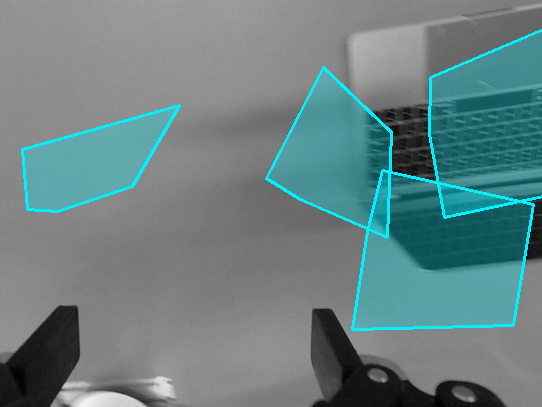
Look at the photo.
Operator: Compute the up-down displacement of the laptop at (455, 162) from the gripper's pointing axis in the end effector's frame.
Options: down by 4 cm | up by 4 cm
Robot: up by 4 cm
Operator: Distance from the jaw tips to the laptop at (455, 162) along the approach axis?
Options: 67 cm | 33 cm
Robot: 33 cm
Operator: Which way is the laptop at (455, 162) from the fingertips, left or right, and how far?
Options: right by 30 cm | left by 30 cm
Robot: right by 30 cm
